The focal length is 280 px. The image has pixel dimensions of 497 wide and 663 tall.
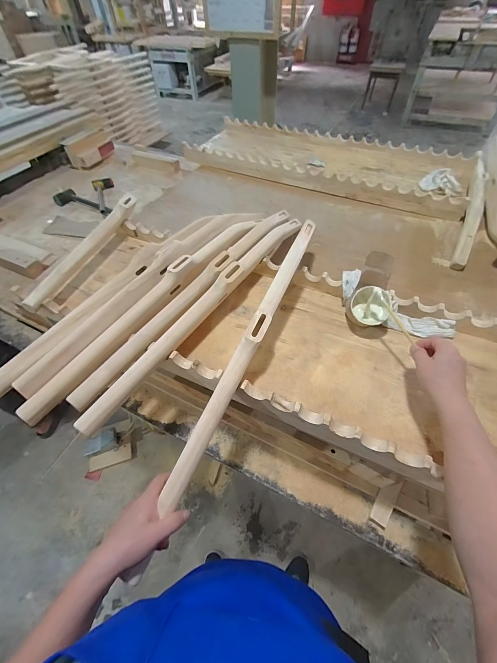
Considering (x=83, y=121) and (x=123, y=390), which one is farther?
(x=83, y=121)

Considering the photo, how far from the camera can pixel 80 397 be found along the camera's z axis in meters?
0.471

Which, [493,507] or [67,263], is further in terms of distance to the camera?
[67,263]

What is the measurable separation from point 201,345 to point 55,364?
26.5 cm

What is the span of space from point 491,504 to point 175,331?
0.502m

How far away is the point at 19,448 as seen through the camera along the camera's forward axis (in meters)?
1.343

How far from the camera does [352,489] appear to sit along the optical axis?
1.941ft

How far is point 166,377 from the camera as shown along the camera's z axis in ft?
2.339

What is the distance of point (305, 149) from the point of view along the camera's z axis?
1.166 m

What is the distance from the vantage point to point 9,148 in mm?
1403

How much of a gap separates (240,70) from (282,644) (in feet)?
7.783

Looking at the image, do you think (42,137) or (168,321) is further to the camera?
(42,137)

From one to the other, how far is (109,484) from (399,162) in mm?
1837

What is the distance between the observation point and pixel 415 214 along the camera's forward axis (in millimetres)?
901

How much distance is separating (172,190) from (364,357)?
0.967m

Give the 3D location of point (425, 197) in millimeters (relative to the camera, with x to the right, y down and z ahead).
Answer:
(552, -418, 859)

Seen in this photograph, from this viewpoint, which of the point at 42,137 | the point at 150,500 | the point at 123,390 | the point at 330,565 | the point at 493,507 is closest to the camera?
the point at 493,507

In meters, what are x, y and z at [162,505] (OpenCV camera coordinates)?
(-0.121, 0.245, 0.388)

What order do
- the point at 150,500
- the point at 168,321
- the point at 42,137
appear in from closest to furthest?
the point at 150,500, the point at 168,321, the point at 42,137

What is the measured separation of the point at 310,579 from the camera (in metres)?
1.062

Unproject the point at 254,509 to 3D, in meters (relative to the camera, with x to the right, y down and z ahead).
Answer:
(0.026, 0.779, 1.206)

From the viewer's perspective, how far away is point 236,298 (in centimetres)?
68.3

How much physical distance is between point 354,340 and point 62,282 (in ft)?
2.298
